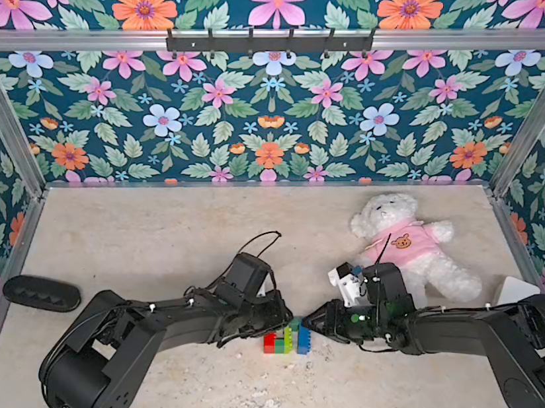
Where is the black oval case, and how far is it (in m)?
(47, 294), 0.985 m
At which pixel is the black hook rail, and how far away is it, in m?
(174, 43), 0.929 m
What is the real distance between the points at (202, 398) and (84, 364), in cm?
41.4
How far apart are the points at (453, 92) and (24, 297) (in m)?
1.01
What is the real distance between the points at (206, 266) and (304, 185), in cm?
35.0
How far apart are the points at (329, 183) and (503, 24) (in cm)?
50.3
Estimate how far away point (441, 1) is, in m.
0.91
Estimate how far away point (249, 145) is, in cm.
117.2
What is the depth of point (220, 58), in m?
1.00
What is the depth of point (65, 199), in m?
1.21
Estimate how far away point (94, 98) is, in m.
1.07
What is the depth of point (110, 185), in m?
1.26
